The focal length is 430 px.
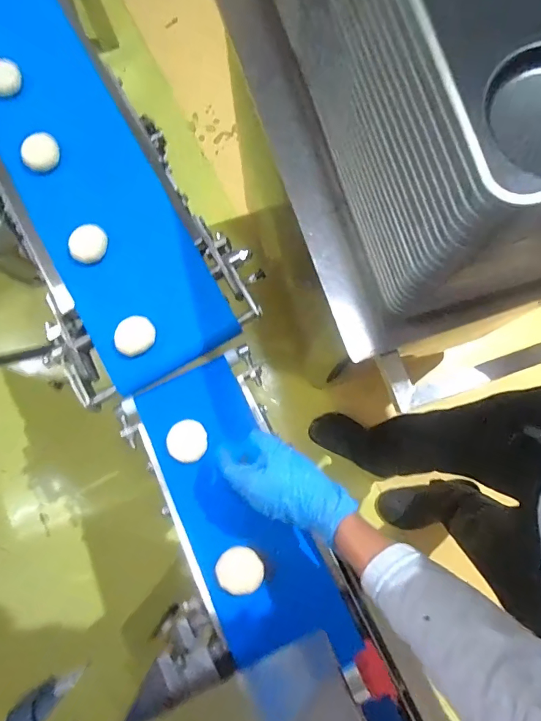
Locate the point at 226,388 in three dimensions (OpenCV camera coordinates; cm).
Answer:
(-6.3, 4.1, 62.4)

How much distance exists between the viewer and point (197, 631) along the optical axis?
59.6cm

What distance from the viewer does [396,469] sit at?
1.211 metres

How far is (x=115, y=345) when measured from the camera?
2.005ft

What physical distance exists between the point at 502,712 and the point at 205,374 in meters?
0.476

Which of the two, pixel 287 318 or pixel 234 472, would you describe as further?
pixel 287 318

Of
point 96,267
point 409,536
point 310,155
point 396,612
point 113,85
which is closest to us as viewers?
point 396,612

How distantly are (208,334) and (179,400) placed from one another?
0.104 metres

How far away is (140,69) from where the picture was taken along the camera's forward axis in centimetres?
156.3

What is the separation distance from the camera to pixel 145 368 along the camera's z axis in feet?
2.072

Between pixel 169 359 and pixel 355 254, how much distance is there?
0.980 ft

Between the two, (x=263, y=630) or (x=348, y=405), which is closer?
(x=263, y=630)

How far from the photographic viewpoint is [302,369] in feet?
4.275

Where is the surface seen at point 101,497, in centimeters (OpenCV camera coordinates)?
(-47.4, 38.6, 122.3)

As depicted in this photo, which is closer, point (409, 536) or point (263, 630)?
point (263, 630)

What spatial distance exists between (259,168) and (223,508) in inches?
33.80

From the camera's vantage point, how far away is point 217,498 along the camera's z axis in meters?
0.587

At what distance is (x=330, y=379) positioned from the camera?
130.9 centimetres

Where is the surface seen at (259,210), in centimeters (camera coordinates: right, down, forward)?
(-3.0, -41.9, 121.1)

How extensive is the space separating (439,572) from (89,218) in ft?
2.154

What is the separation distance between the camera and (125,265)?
2.155 ft

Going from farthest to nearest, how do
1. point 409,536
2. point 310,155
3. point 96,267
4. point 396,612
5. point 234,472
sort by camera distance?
point 409,536, point 96,267, point 310,155, point 234,472, point 396,612

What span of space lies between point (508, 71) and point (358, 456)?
3.415 feet
